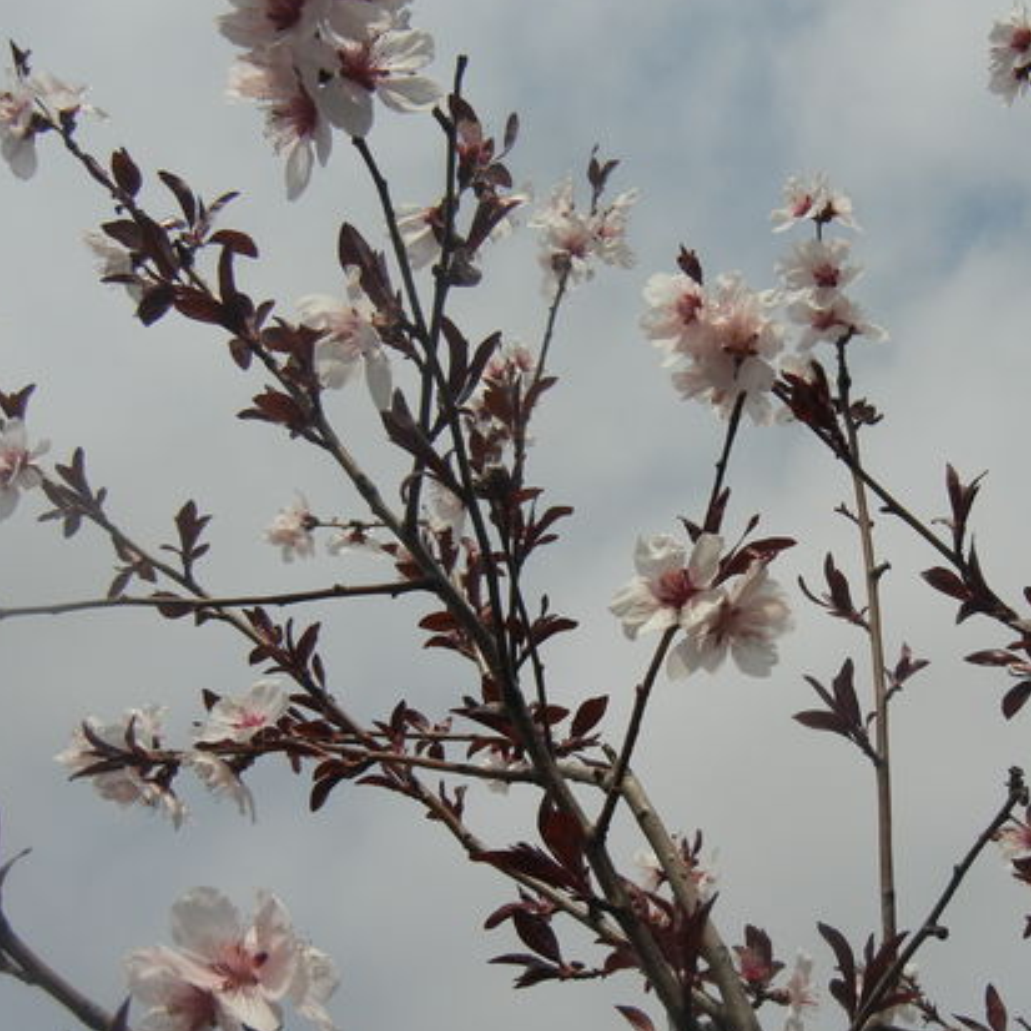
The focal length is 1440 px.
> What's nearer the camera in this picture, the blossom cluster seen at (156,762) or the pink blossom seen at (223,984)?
the pink blossom
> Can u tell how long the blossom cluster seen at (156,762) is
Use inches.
3.4 inches
